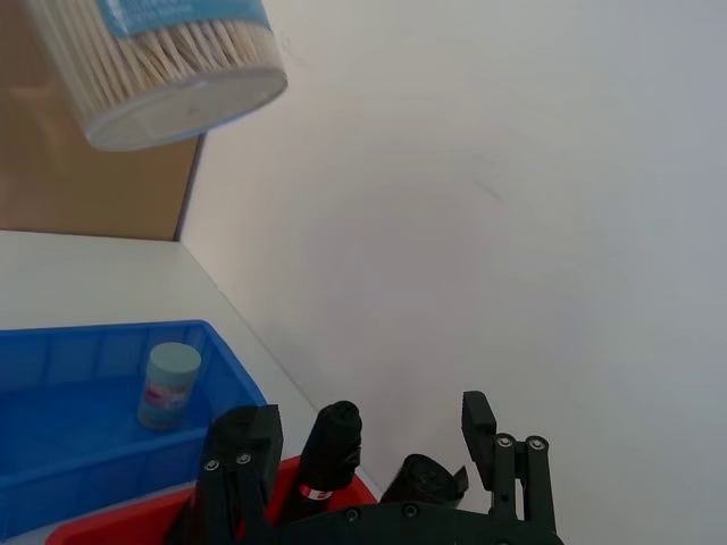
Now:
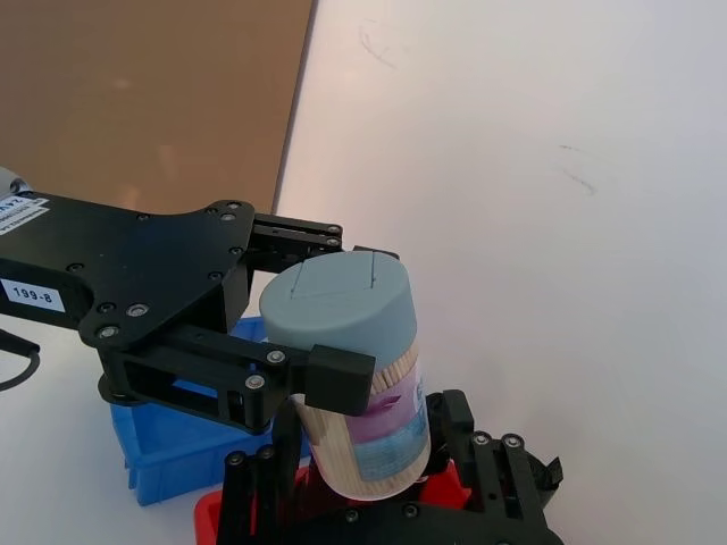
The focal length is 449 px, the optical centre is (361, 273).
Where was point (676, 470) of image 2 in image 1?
[573, 474]
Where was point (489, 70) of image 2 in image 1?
[408, 80]
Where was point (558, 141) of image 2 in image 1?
[471, 151]
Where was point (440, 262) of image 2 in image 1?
[353, 270]
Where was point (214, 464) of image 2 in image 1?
[81, 489]
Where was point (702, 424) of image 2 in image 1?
[596, 427]
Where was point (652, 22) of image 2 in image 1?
[556, 45]
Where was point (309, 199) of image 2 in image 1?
[221, 203]
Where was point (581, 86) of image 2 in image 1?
[493, 100]
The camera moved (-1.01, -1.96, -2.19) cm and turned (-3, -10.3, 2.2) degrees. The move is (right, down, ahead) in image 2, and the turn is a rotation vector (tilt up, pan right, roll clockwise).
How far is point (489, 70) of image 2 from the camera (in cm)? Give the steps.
Match in image 1: (408, 80)
Lens distortion: small
Without the rotation = (408, 80) rotated by (3, 10.3, -2.2) degrees = (486, 41)
Disparity in y = 41 - 70 = -29 px
Pixels from centre = 41 - 273 = -232 px
Depth = (focal length * move down - pixels from centre * move ahead) / disparity = (449 * (-1.96) - (-232) * (-2.19)) / (-29) = (-880.04 - 508.08) / (-29) = -1388.12 / (-29) = 47.9 cm
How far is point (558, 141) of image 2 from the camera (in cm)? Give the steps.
Match in image 1: (471, 151)
Lens distortion: small
Without the rotation = (471, 151) rotated by (3, 10.3, -2.2) degrees = (558, 111)
Disparity in y = 111 - 141 = -30 px
Pixels from centre = 111 - 273 = -162 px
Depth = (focal length * move down - pixels from centre * move ahead) / disparity = (449 * (-1.96) - (-162) * (-2.19)) / (-30) = (-880.04 - 354.78) / (-30) = -1234.82 / (-30) = 41.2 cm
